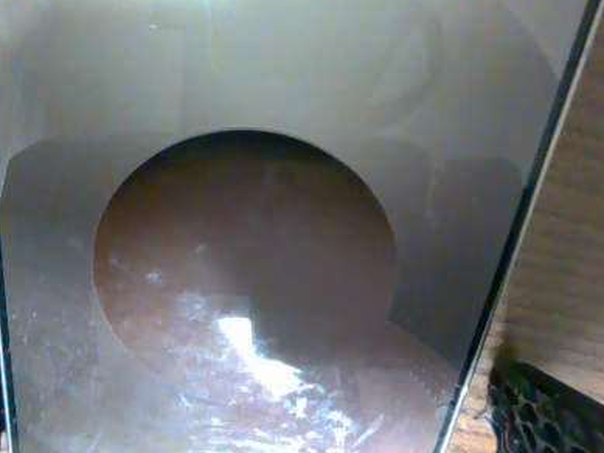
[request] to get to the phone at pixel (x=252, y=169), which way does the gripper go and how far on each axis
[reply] Right: 0.3 cm, then up: 4.7 cm, then back: 0.4 cm.
